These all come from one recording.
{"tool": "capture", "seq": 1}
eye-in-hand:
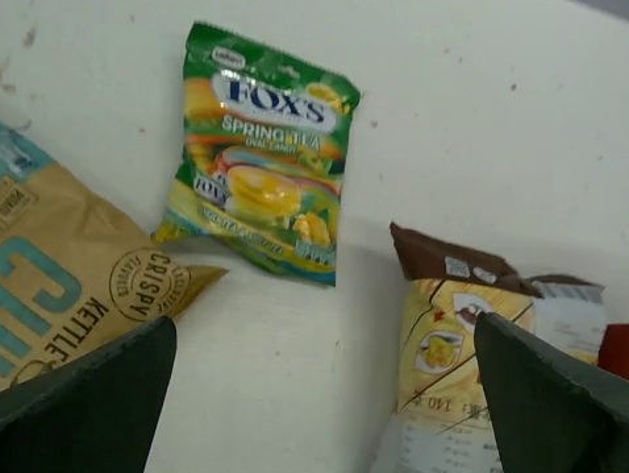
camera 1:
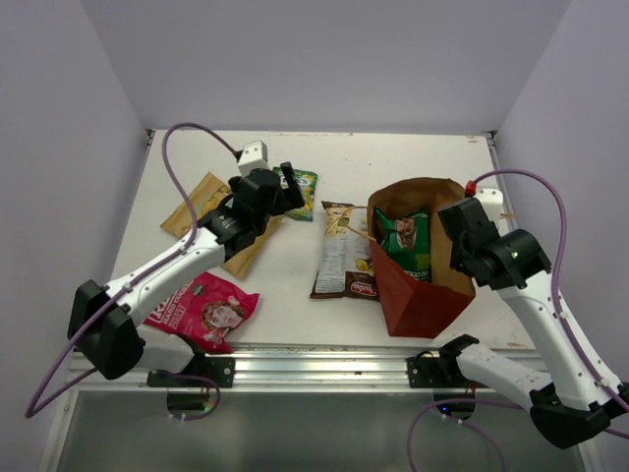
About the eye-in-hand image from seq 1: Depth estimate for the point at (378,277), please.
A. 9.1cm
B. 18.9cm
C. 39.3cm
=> C
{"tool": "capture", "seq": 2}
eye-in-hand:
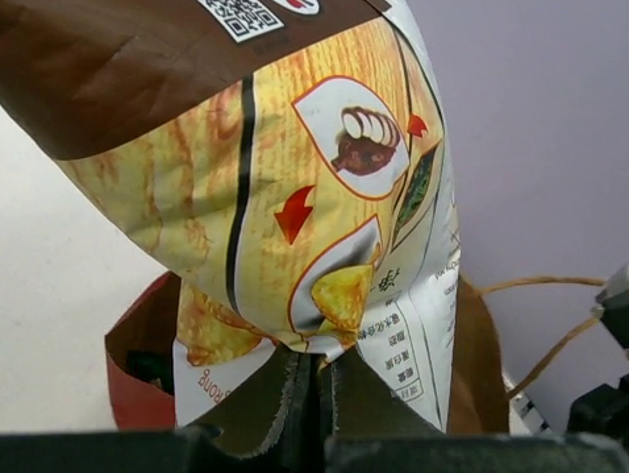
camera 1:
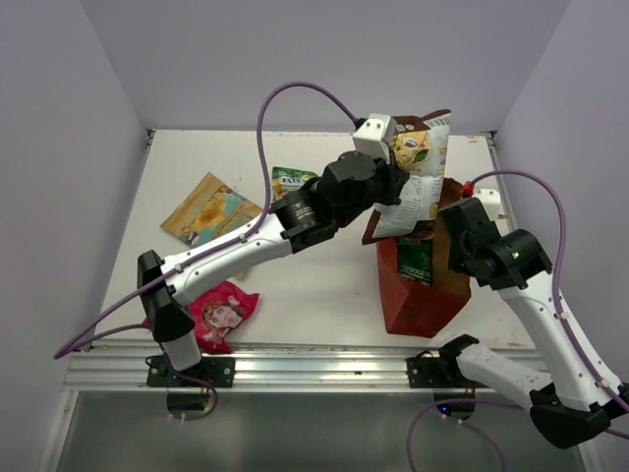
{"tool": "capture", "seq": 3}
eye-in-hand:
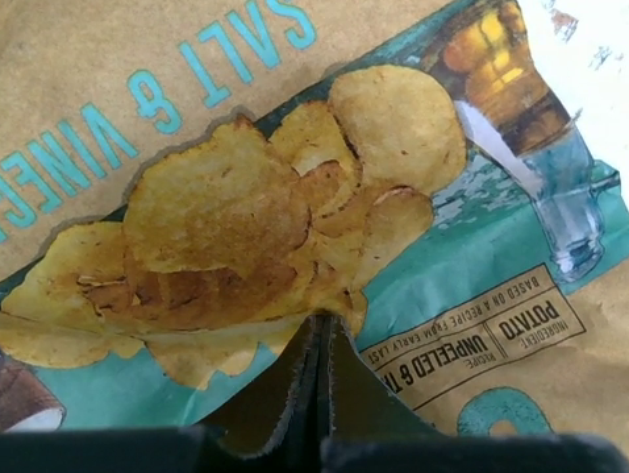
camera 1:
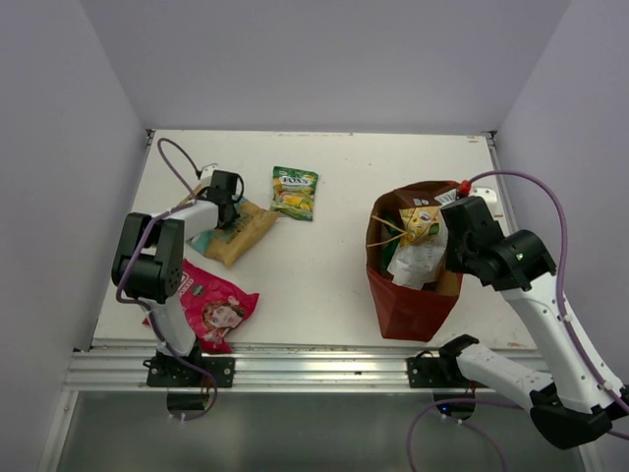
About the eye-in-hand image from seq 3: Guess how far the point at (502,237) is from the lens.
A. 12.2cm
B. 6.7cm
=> A
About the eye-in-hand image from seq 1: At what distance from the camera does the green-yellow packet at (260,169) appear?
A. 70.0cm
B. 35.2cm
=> B
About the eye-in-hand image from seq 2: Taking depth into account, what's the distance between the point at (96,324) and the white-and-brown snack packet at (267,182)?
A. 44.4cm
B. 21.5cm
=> A
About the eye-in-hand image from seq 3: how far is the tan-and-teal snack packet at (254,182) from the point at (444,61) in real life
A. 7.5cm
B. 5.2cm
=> B
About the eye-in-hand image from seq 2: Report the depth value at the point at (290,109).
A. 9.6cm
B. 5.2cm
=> A
